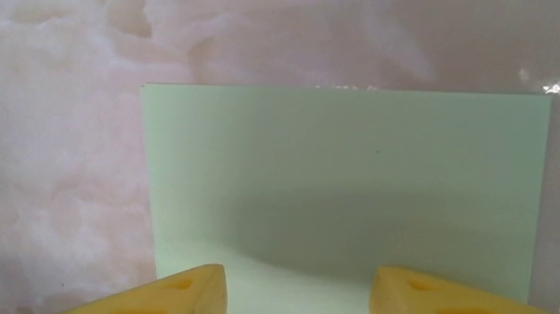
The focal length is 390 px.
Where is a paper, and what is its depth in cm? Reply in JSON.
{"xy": [307, 188], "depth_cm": 9.3}
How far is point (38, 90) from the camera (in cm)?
11.4
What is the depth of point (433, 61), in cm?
7.9
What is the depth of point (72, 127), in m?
0.113
